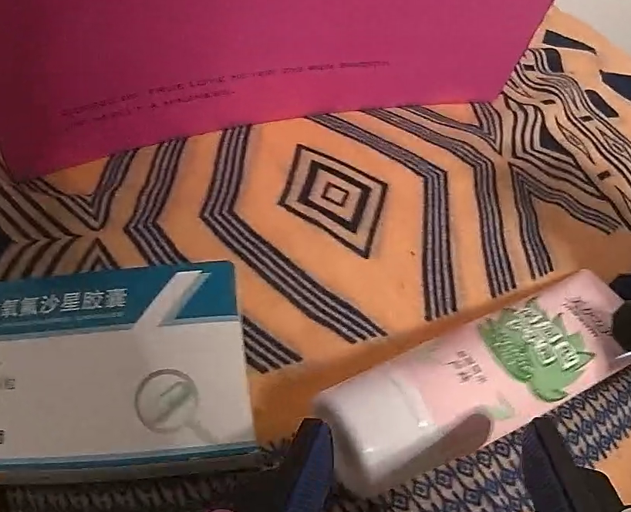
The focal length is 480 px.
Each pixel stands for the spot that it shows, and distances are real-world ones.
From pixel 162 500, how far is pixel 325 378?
66 mm

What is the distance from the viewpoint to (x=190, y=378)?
128mm

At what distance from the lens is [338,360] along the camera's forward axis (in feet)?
0.513

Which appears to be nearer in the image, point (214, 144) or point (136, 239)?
point (136, 239)

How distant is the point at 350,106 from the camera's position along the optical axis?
25.0 cm

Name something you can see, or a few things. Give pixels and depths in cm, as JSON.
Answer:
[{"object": "tube", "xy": [466, 374], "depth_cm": 12.7}, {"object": "orange patterned cloth", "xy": [351, 196], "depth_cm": 20.9}]

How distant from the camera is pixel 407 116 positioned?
0.255m

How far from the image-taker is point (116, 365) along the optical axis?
0.419ft

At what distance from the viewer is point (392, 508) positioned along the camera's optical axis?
0.125 m

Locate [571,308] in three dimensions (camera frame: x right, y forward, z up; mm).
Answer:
(94, 157, -19)

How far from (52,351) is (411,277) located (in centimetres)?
13.3

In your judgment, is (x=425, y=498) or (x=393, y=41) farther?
(x=393, y=41)

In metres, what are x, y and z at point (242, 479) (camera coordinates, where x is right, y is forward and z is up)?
(-0.024, 0.127, -0.064)

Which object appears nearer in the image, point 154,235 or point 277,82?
point 154,235

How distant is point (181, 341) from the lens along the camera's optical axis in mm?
135

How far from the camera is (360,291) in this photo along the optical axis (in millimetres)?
175

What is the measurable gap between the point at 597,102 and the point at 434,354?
0.994 feet

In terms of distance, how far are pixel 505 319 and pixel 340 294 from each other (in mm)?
60
